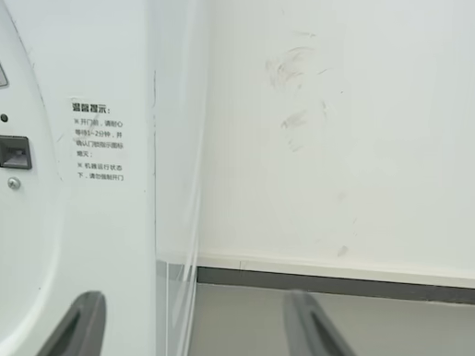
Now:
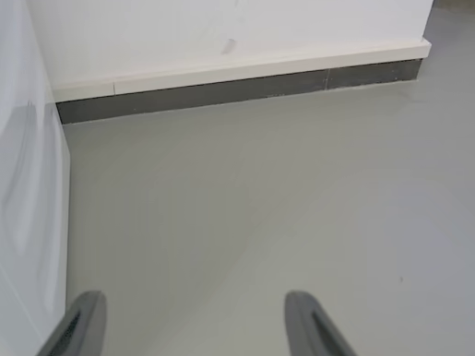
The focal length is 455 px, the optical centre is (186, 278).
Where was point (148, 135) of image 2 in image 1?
[263, 306]
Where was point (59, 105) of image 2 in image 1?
[198, 269]
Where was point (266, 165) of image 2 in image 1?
[362, 355]
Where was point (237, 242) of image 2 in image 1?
out of view
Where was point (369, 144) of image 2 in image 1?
out of view
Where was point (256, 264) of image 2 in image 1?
out of view
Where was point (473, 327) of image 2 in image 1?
out of view
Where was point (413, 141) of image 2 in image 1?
out of view
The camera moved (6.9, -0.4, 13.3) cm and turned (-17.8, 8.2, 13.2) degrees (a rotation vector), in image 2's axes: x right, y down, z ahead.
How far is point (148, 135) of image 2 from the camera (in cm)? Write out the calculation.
Same point in image 1: (263, 306)
Lens distortion: small
Corrected for the turn = (263, 306) rotated by (17.8, -8.2, -13.2) degrees = (187, 152)
Parallax in x = 187 − 148 = 39 px
Pixels from centre = 187 − 186 = 1 px
Depth = (focal length × move right − pixels from centre × move ahead) ÷ parallax = (455 × 6.9 − 1 × 13.3) ÷ 39 = (3139.5 − 13.3) ÷ 39 = 3126.2 ÷ 39 = 80.2 cm
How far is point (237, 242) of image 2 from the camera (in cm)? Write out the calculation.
Same point in image 1: out of view, so can't triangulate
Depth ≈ 64.0 cm
